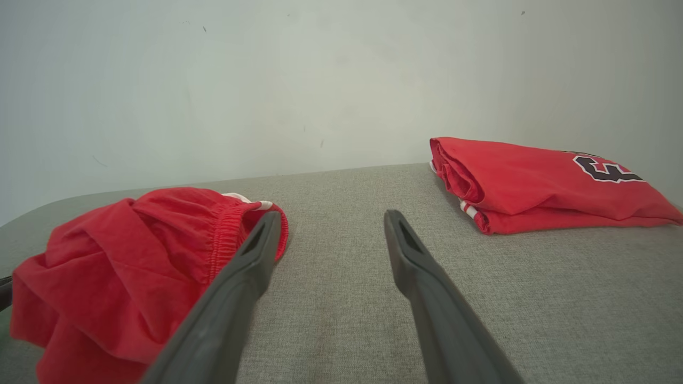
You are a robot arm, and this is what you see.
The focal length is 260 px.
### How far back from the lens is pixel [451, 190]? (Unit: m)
Depth: 0.285 metres.

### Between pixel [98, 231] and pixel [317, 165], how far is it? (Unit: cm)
They're about 45.4 centimetres apart.

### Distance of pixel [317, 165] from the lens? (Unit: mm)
Maybe 585 millimetres.

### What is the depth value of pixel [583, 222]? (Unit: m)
Somewhere near 0.235 metres.

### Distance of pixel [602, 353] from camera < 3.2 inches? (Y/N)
N

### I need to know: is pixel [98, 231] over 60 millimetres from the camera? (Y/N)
Y

